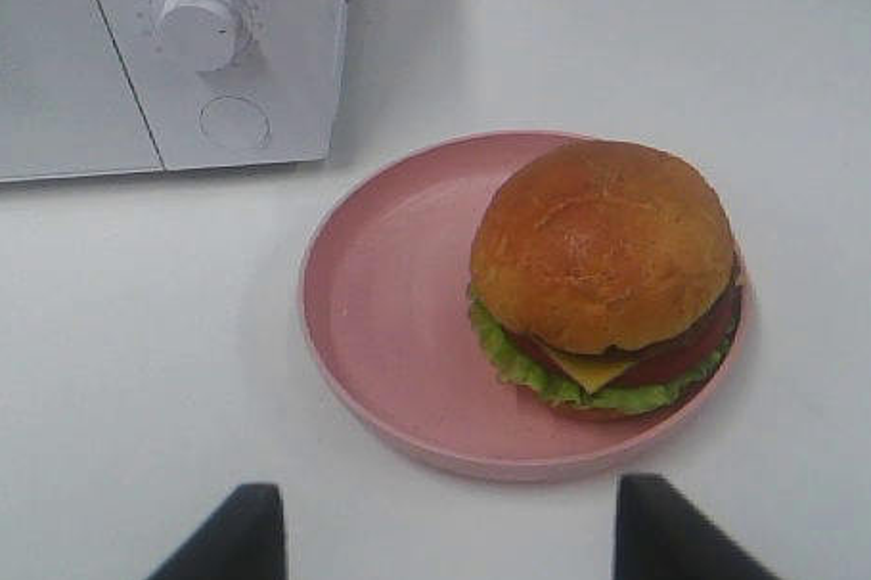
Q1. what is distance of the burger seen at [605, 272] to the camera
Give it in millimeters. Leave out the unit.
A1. 356

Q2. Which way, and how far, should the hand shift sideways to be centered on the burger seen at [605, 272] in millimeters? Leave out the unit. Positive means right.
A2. 66

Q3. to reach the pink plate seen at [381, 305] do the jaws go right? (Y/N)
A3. N

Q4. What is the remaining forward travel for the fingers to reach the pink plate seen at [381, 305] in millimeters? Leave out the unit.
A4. 332

